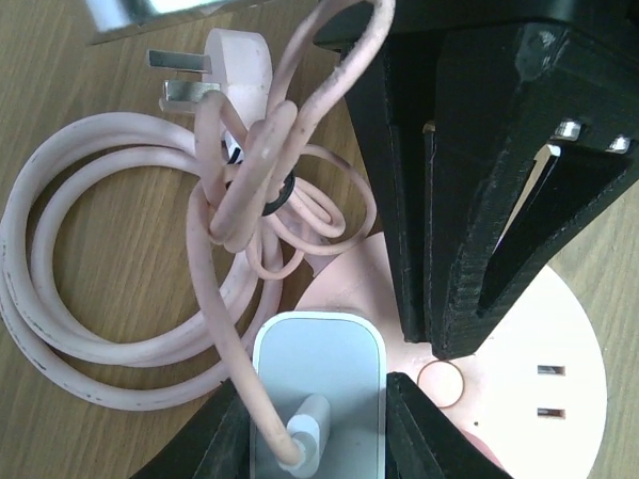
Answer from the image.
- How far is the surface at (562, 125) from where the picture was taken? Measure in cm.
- Depth: 7.5 centimeters.
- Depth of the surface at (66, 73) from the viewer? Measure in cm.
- Estimated at 16.9 centimeters.
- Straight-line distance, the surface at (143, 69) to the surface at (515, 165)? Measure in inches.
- About 6.0 inches apart.
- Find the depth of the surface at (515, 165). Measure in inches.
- Somewhere near 3.0 inches.
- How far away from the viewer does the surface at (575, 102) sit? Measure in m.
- It's 0.070 meters away.
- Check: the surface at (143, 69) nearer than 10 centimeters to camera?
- no
